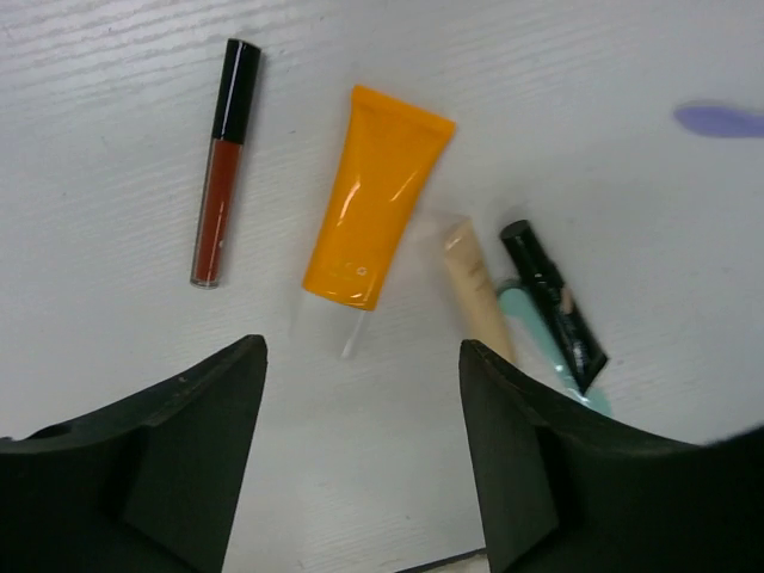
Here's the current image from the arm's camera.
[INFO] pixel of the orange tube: column 376, row 197
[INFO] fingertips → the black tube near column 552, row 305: 116 mm
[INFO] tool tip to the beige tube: 90 mm
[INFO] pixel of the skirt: Not in the image
